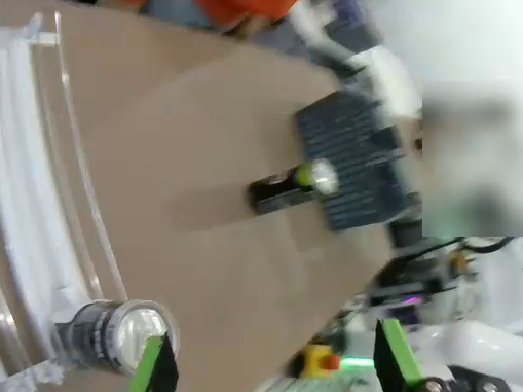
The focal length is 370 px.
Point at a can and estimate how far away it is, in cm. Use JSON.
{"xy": [296, 186], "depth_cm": 53.5}
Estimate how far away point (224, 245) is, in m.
0.535
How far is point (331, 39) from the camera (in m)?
1.308
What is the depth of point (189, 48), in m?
0.572
